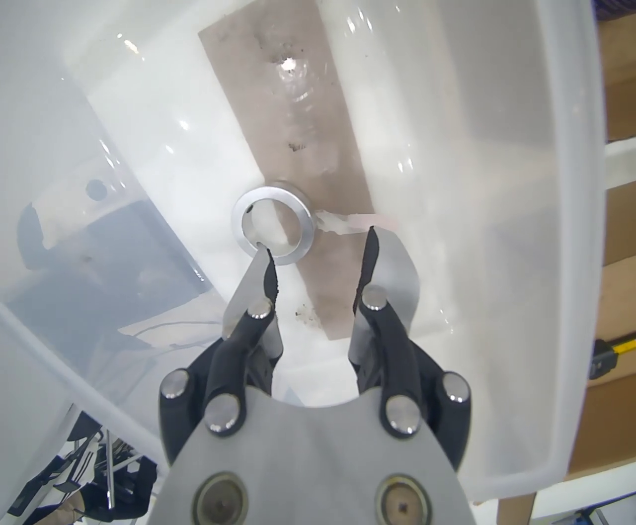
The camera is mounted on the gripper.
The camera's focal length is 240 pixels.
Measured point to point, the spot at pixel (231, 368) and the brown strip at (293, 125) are 0.117 m apart.
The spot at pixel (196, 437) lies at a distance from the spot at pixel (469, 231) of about 0.162 m.
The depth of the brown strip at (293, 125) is 0.125 m.
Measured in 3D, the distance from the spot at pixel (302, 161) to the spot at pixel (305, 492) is 0.134 m.
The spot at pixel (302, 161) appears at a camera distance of 0.134 m.
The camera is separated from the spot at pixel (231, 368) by 0.068 m.
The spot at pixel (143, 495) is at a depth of 1.590 m.
